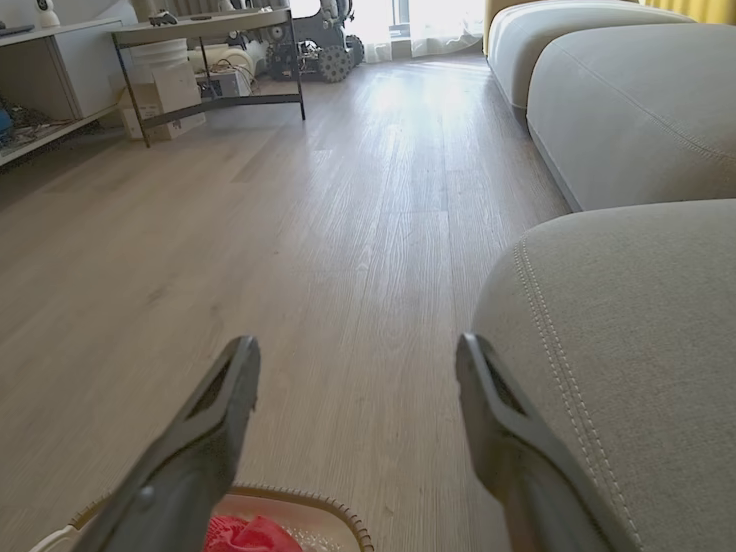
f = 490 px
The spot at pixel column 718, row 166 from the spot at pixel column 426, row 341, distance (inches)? 19.7 in
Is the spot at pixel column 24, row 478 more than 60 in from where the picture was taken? no
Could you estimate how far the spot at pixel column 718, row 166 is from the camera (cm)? 64.8 cm
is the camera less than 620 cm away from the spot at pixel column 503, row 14 yes
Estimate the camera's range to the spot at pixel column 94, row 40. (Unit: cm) 218.4 cm
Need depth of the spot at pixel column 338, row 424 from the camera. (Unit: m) 0.743 m
